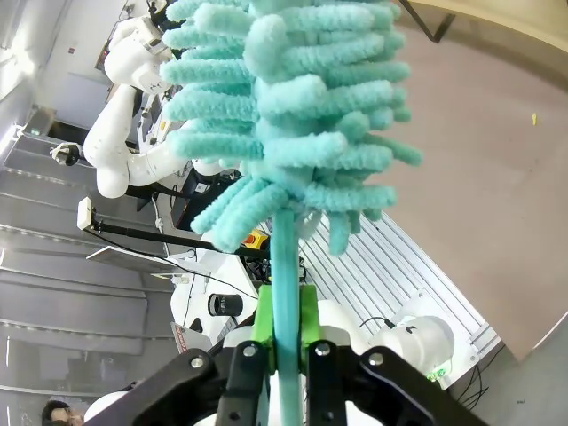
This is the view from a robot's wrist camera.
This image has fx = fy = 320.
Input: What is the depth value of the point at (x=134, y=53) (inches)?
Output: 23.8
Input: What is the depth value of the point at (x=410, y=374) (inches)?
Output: 3.3
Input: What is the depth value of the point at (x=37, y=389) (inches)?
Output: 79.7
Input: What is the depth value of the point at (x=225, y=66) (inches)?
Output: 3.8
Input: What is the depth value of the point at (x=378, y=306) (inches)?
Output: 32.2
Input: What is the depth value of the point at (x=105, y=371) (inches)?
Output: 106.9
